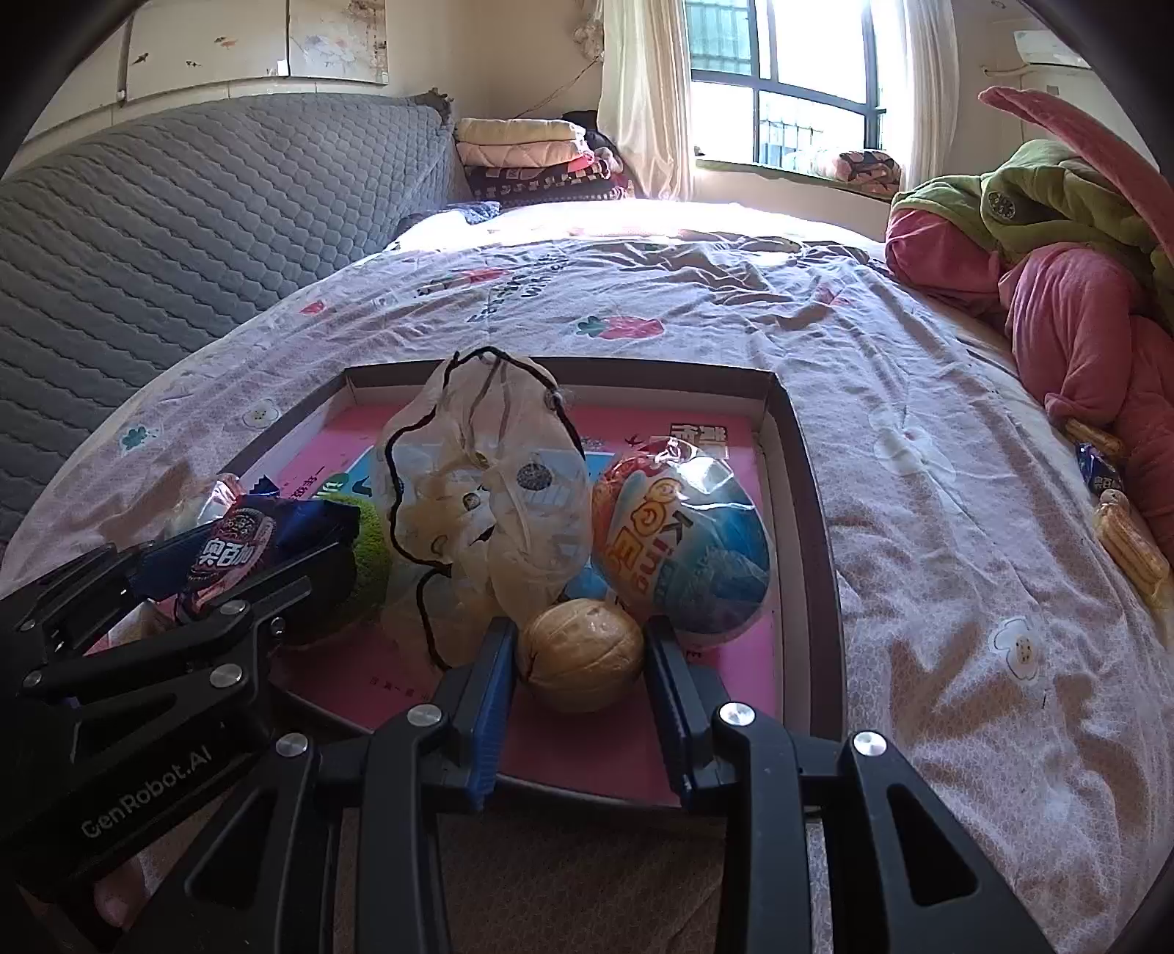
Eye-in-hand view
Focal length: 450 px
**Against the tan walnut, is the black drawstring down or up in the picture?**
up

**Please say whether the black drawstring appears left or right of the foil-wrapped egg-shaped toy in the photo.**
left

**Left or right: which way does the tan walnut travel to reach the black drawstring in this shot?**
left

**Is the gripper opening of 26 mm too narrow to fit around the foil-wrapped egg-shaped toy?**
Yes.

